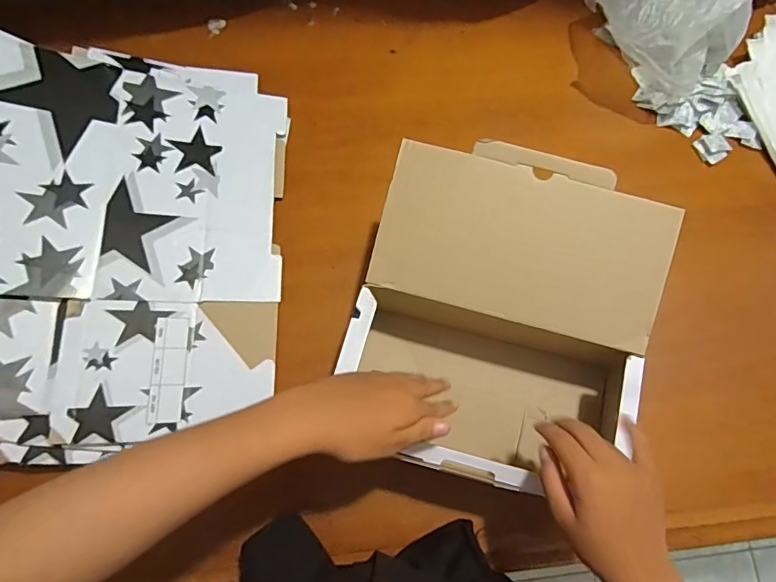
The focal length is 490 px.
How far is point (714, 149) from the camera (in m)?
0.654
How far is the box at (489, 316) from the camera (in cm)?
49.9
